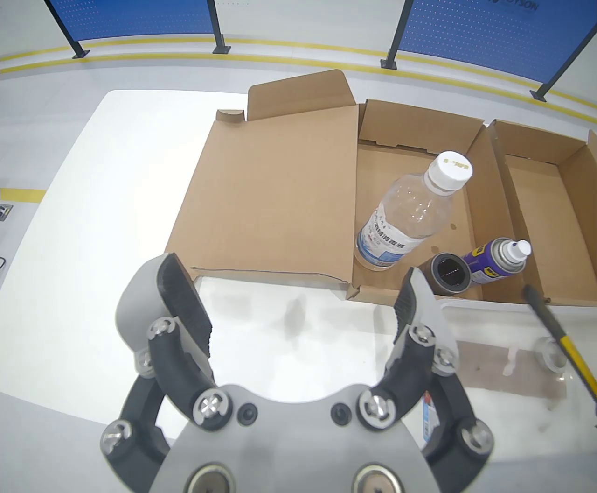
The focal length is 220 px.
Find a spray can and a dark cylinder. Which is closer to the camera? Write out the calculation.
Spray can: pixel (502, 257), depth ≈ 23.3 cm
Dark cylinder: pixel (446, 272), depth ≈ 27.2 cm
Depths: 23.3 < 27.2
Closer to the camera: spray can
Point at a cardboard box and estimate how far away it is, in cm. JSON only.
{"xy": [285, 185], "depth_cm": 33.3}
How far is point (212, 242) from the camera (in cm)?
32.3
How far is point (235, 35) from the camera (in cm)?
183.2
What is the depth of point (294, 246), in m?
0.291
